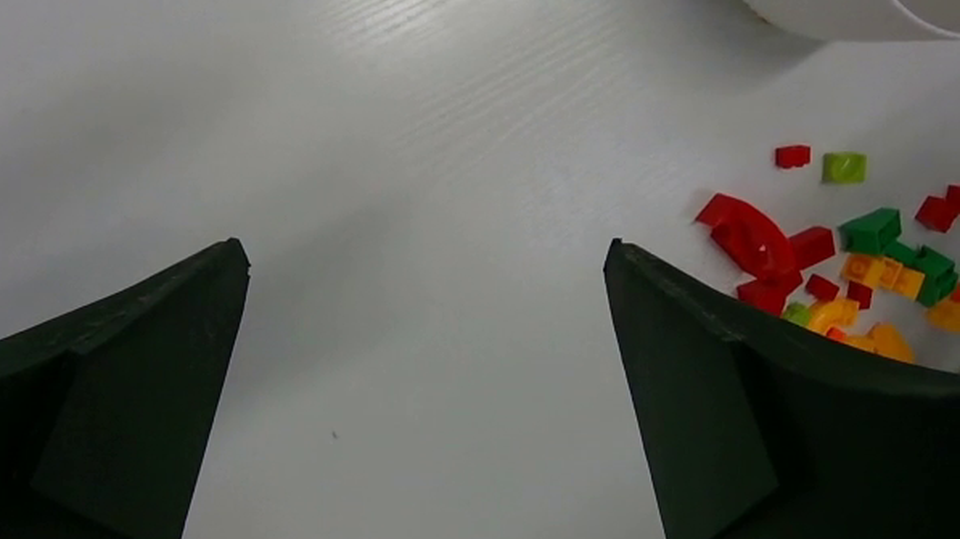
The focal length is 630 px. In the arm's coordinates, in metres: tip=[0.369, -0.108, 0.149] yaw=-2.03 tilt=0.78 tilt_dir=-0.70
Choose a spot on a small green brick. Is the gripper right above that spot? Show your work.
Small green brick: pixel (843, 168)
Where the gripper would land: (364, 182)
Gap right in the image: about 0.261 m
Gap up in the image: about -0.003 m
Image right, in the arm's axes = (cos(yaw), sin(yaw)) = (cos(-2.03), sin(-2.03)) = (-0.443, -0.896)
Image up, in the arm's axes = (-sin(yaw), cos(yaw)) = (0.896, -0.443)
Move = gap right * image right + gap up * image up = 0.261 * (-0.443, -0.896) + (-0.003) * (0.896, -0.443) = (-0.118, -0.233) m
Goal = tip + move = (0.369, -0.108) + (-0.118, -0.233) = (0.251, -0.341) m
Distance to move = sqrt((-0.118)^2 + (-0.233)^2) = 0.261 m
Lined up (within 0.02 m)? 0.261 >= 0.02, so no
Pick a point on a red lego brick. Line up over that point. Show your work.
Red lego brick: pixel (790, 156)
Where the gripper would land: (364, 182)
Gap right in the image: about 0.228 m
Gap up in the image: about 0.004 m
Image right, in the arm's axes = (cos(yaw), sin(yaw)) = (cos(-2.03), sin(-2.03)) = (-0.443, -0.896)
Image up, in the arm's axes = (-sin(yaw), cos(yaw)) = (0.896, -0.443)
Move = gap right * image right + gap up * image up = 0.228 * (-0.443, -0.896) + 0.004 * (0.896, -0.443) = (-0.097, -0.206) m
Goal = tip + move = (0.369, -0.108) + (-0.097, -0.206) = (0.272, -0.314) m
Distance to move = sqrt((-0.097)^2 + (-0.206)^2) = 0.228 m
Lined up before moving (within 0.02 m)? 0.228 >= 0.02, so no
